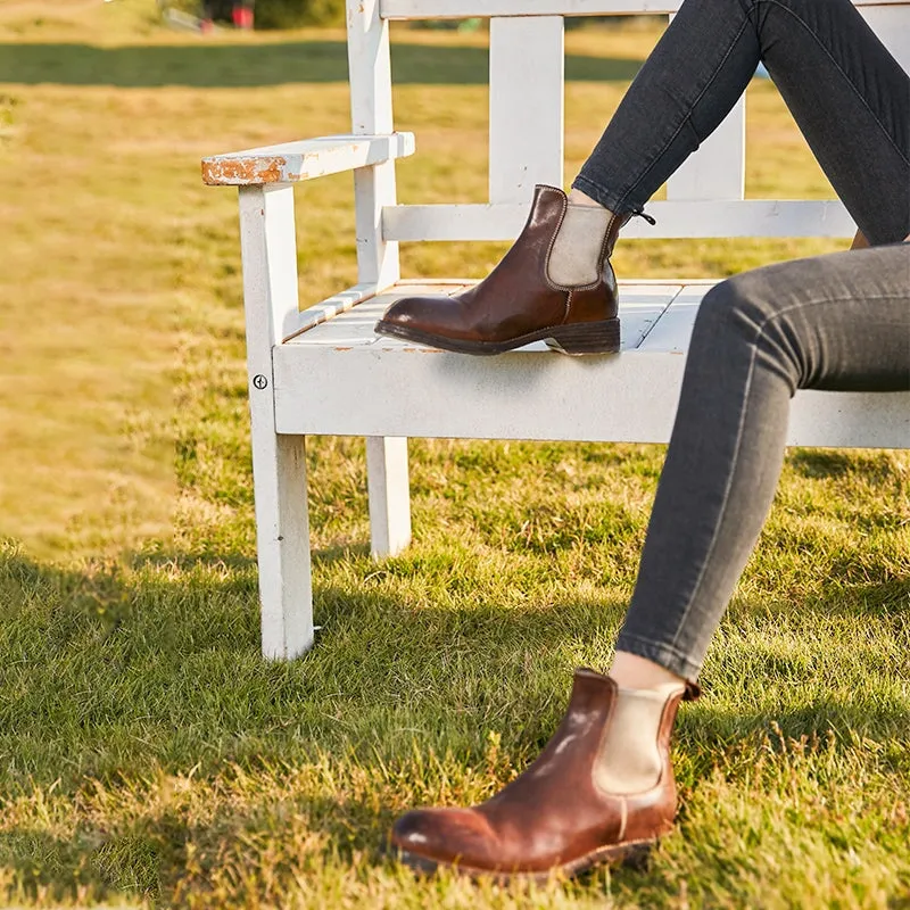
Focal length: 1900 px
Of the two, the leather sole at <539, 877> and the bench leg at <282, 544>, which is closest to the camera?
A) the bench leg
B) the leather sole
B)
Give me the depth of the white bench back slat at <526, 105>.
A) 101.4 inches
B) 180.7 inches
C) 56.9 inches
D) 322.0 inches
A)
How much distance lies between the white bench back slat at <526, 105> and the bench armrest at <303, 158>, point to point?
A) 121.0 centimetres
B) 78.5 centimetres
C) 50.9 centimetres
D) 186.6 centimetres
C)
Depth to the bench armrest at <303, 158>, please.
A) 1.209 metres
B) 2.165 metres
B)
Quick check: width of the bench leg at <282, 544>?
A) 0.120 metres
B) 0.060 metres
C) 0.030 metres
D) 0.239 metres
B)
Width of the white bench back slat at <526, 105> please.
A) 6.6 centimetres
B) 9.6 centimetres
B)
